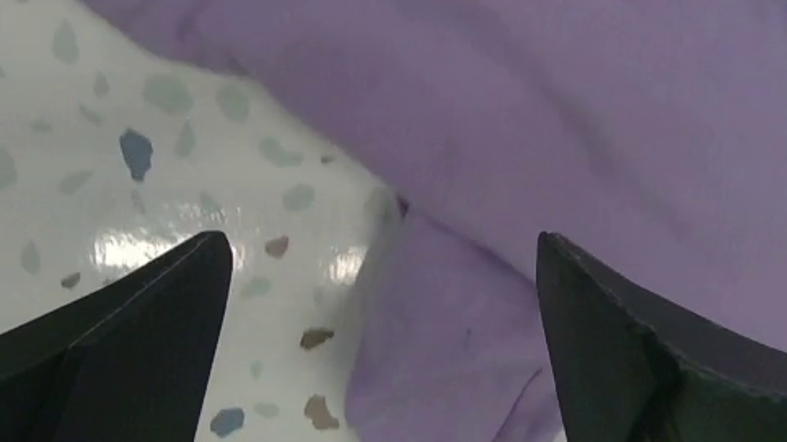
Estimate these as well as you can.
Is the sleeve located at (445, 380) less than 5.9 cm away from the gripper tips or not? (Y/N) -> N.
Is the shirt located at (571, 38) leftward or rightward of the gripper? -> Right.
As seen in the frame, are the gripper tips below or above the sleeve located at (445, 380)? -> Above.
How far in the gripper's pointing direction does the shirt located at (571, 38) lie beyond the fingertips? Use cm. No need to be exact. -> 13 cm.
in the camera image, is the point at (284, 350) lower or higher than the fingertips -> Lower.
